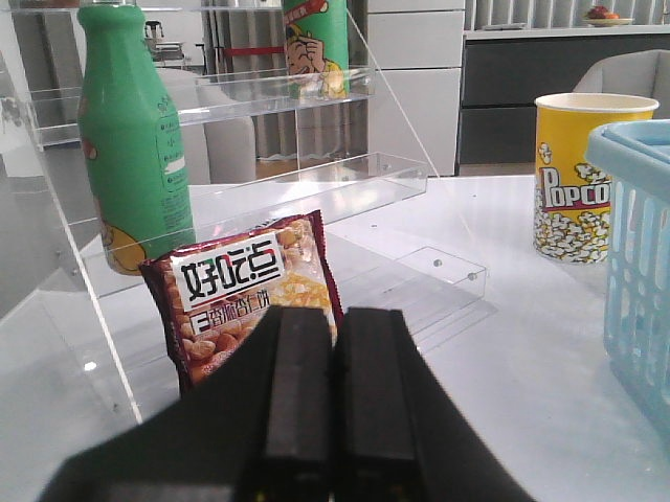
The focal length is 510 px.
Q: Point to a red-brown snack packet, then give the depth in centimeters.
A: [245, 288], 36.3 cm
